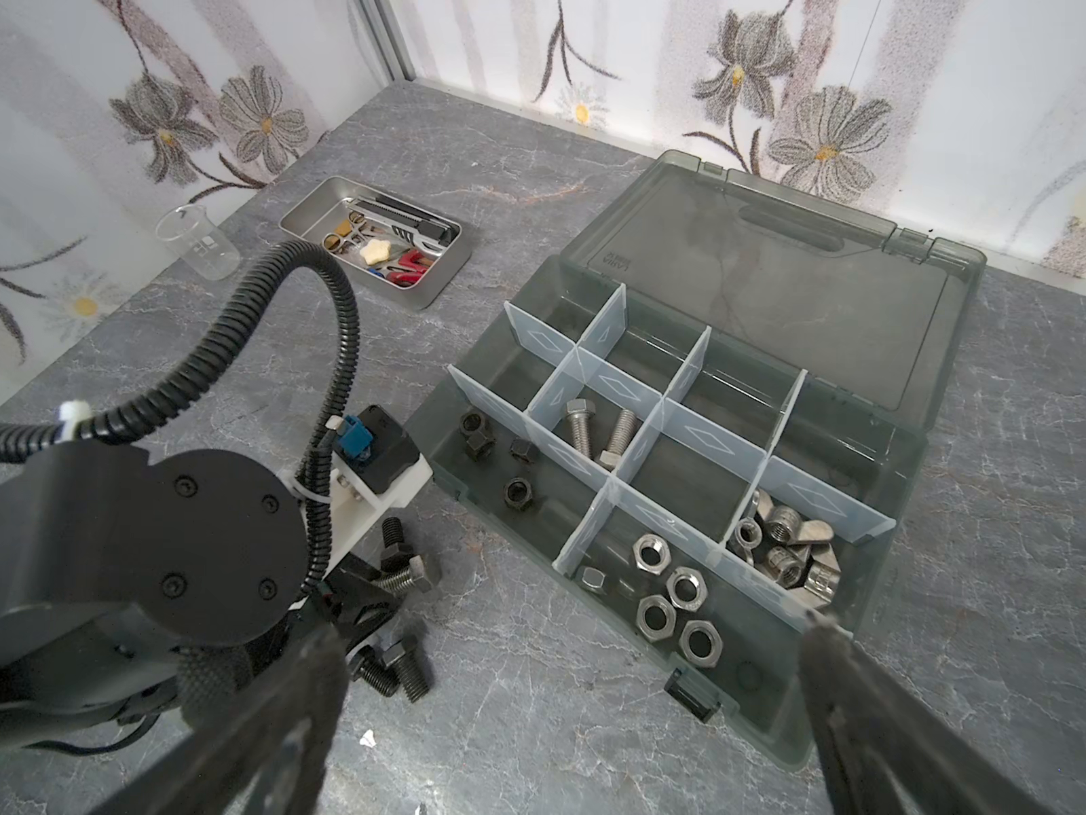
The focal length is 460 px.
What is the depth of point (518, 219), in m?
0.498
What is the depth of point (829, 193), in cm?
46.9
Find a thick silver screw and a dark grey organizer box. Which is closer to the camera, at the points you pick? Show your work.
Thick silver screw: pixel (578, 409), depth ≈ 34.6 cm
Dark grey organizer box: pixel (723, 281), depth ≈ 41.3 cm
Comparison: 34.6 < 41.3
Closer to the camera: thick silver screw
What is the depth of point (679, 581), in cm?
30.0
